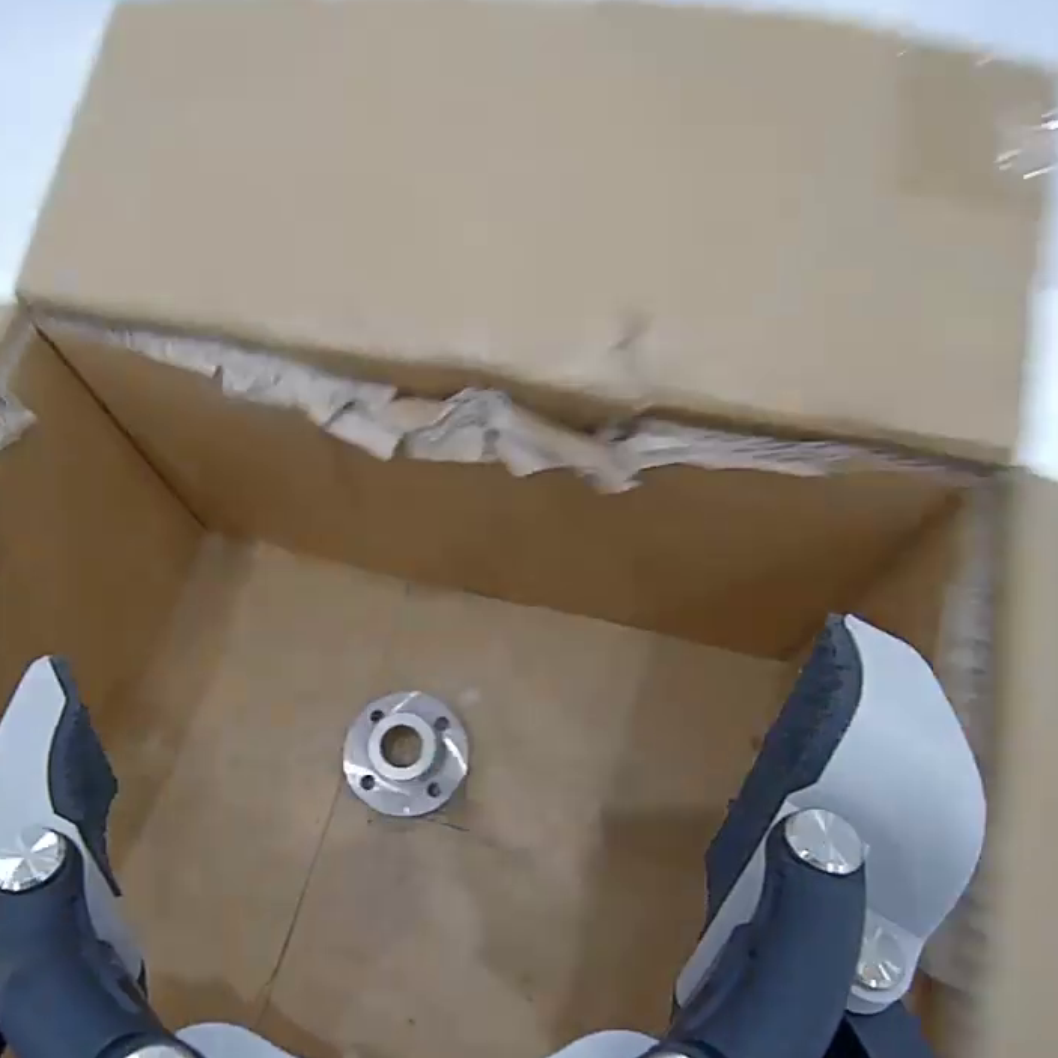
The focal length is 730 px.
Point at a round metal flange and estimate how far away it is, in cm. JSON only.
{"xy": [404, 750], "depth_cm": 32.2}
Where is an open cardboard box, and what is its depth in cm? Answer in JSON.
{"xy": [577, 291], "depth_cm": 20.4}
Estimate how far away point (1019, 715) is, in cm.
15.8
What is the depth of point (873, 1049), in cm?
7.4
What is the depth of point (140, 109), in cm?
24.3
